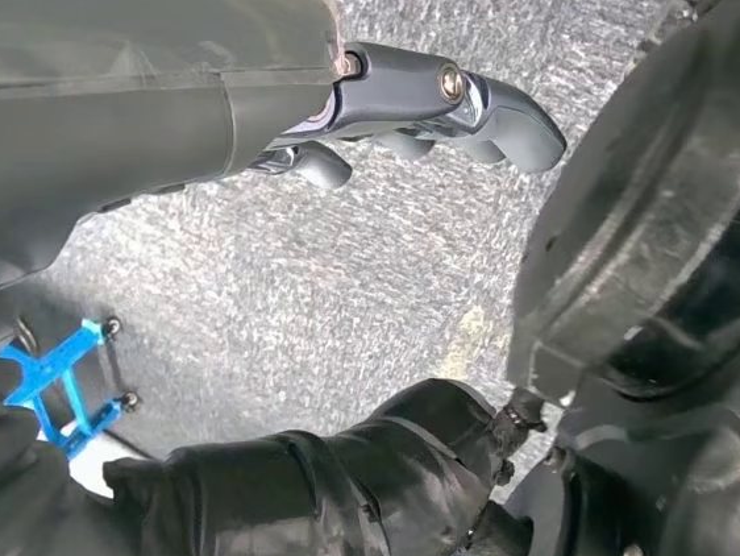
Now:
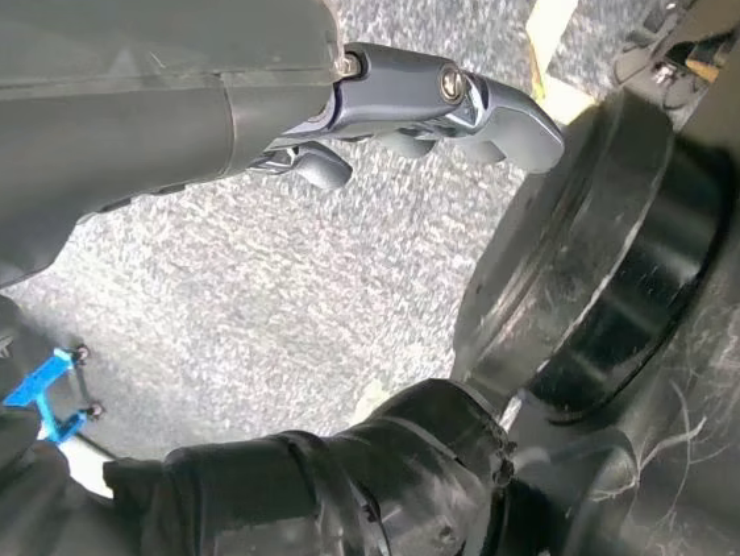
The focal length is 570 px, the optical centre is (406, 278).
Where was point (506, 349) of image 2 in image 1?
[588, 314]
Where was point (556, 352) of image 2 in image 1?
[650, 317]
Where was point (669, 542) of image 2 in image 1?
out of view
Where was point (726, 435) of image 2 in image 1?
out of view
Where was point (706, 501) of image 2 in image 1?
out of view
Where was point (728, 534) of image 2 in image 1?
out of view
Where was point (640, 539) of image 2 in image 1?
out of view
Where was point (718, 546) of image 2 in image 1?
out of view
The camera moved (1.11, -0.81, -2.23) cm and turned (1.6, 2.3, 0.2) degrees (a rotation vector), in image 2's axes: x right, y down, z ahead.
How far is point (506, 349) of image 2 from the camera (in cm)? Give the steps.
Same point in image 1: (588, 314)
Lens distortion: small
Without the rotation = (588, 314) rotated by (-1.6, -2.3, -0.2) degrees = (564, 329)
Shift in x = 564 - 506 = 58 px
Pixels from centre = 564 - 406 = 158 px
Depth = (focal length * move right - pixels from centre * move ahead) / shift = (570 * 1.11 - 158 * (-2.23)) / 58 = (632.7 - (-352.34)) / 58 = 985.04 / 58 = 17.0 cm
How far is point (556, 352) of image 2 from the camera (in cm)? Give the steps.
Same point in image 1: (650, 317)
Lens distortion: small
Without the rotation = (650, 317) rotated by (-1.6, -2.3, -0.2) degrees = (624, 331)
Shift in x = 624 - 556 = 68 px
Pixels from centre = 624 - 406 = 218 px
Depth = (focal length * move right - pixels from centre * move ahead) / shift = (570 * 1.11 - 218 * (-2.23)) / 68 = (632.7 - (-486.14)) / 68 = 1118.84 / 68 = 16.5 cm
